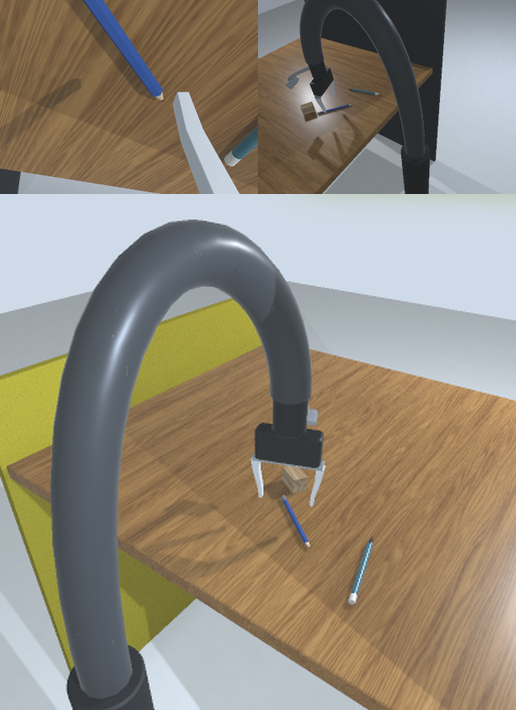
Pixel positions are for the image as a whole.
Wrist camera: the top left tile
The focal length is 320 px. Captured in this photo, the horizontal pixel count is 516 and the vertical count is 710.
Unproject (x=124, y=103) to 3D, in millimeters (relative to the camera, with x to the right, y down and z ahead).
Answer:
(-4, 4, 228)

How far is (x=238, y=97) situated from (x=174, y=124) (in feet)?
0.165

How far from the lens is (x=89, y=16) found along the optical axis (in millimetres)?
162

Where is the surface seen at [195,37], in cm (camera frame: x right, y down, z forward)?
(3.6, -3.3, 18.1)

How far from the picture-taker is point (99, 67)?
0.639ft

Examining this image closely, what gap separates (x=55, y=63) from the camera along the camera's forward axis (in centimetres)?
18.8

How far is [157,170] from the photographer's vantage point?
0.325m

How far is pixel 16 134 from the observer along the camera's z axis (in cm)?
25.3

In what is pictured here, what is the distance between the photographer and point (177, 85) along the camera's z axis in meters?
0.216

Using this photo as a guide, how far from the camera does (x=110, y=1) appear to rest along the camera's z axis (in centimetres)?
15.6

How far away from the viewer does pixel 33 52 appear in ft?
0.589
